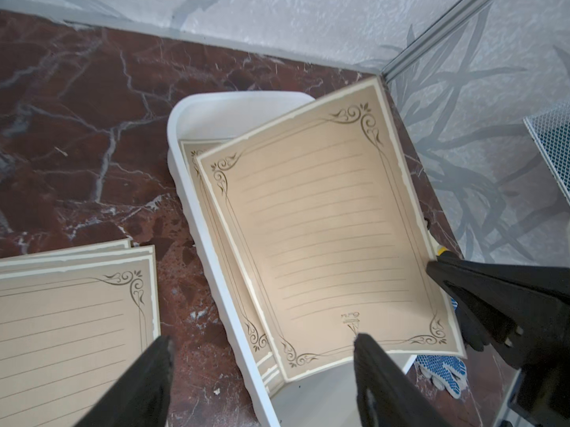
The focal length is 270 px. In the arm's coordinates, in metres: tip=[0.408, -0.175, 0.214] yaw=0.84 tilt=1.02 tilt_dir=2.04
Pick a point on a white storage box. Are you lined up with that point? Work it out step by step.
White storage box: pixel (314, 407)
Going straight down, the gripper lands at: (156, 339)
Error right in the picture ≈ 0.169 m
Error up in the picture ≈ -0.063 m
Picture right, in the arm's axes = (cos(yaw), sin(yaw)) = (cos(0.84), sin(0.84)) = (0.667, 0.745)
Picture up, in the arm's axes = (-sin(yaw), cos(yaw)) = (-0.745, 0.667)
Move = error right × picture right + error up × picture up = 0.169 × (0.667, 0.745) + (-0.063) × (-0.745, 0.667) = (0.160, 0.084) m
New position = tip + move = (0.408, -0.175) + (0.160, 0.084) = (0.568, -0.091) m
Distance to move = √(0.160² + 0.084²) = 0.181 m
Lined up (within 0.02 m)? 0.181 ≥ 0.02, so no
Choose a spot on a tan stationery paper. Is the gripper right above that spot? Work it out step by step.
Tan stationery paper: pixel (308, 183)
Going straight down, the gripper lands at: (156, 339)
Error right in the picture ≈ 0.084 m
Error up in the picture ≈ 0.116 m
Picture right, in the arm's axes = (cos(yaw), sin(yaw)) = (cos(0.84), sin(0.84)) = (0.667, 0.745)
Picture up, in the arm's axes = (-sin(yaw), cos(yaw)) = (-0.745, 0.667)
Move = error right × picture right + error up × picture up = 0.084 × (0.667, 0.745) + 0.116 × (-0.745, 0.667) = (-0.030, 0.140) m
New position = tip + move = (0.408, -0.175) + (-0.030, 0.140) = (0.378, -0.035) m
Distance to move = √((-0.030)² + 0.140²) = 0.143 m
Lined up (within 0.02 m)? 0.143 ≥ 0.02, so no
